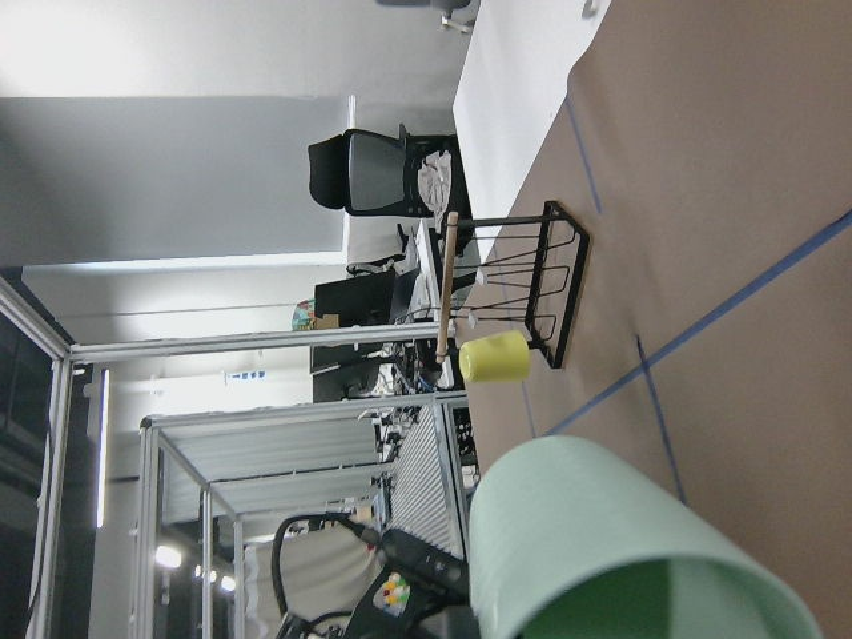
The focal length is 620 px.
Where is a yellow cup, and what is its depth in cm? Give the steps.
Pixel: (495, 358)
Edge pixels: (459, 356), (529, 356)
Apparent size = 529 - 459 = 70 px
Real size ≈ 9.9 cm
Distance = focal length · real size / apparent size = 620 · 9.9 / 70 = 87.7 cm
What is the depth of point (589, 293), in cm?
83.7
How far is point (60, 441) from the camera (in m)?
1.309
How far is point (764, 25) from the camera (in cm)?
49.6
